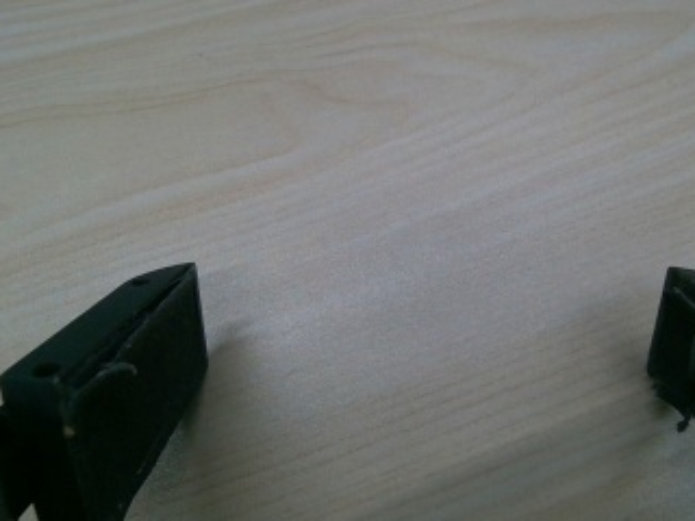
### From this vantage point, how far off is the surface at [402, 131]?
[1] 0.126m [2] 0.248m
1

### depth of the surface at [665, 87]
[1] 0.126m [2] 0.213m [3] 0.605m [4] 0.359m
1

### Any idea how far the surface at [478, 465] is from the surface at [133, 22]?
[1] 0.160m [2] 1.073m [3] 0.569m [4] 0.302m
1

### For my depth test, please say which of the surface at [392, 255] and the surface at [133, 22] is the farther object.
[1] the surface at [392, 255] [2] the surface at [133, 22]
2

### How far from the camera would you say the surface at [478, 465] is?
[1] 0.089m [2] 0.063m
1

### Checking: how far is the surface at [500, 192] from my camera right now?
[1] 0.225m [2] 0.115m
2

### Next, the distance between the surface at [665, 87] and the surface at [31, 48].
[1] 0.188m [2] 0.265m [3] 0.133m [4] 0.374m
1

